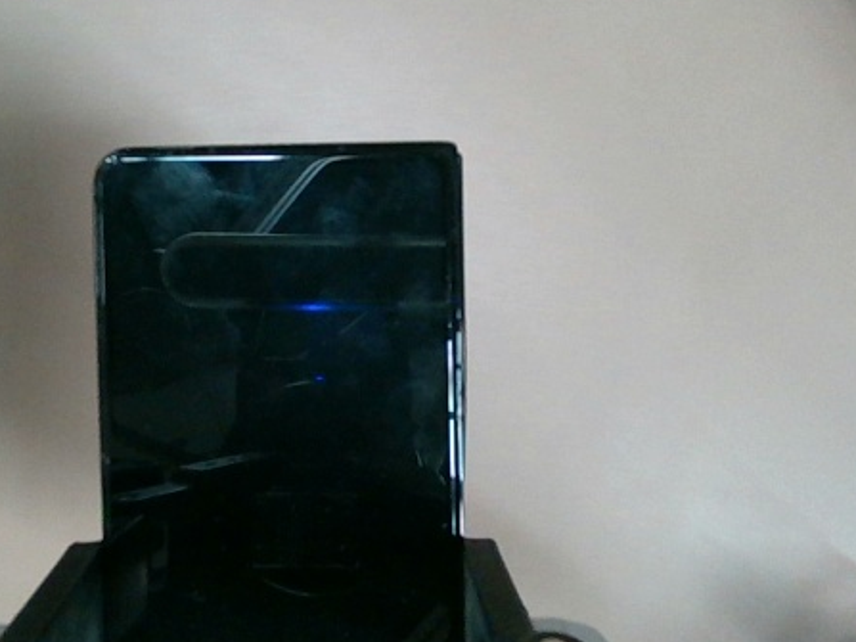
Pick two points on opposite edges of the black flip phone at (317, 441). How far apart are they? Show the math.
Real span ≈ 6.8 cm
Opposite edges: (102, 445), (462, 439)
Apparent span = √((462 − 102)² + (445 − 439)²) = 360 px
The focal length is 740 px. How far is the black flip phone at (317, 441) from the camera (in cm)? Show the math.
Depth = focal length × real span ÷ apparent span = 740 × 6.8 ÷ 360 = 14.0 cm
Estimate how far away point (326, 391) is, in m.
0.14
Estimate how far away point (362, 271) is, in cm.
13.8
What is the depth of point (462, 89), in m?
0.33
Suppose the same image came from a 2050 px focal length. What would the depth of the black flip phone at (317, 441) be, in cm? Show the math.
Depth = focal length × real span ÷ apparent span = 2050 × 6.8 ÷ 360 = 38.7 cm
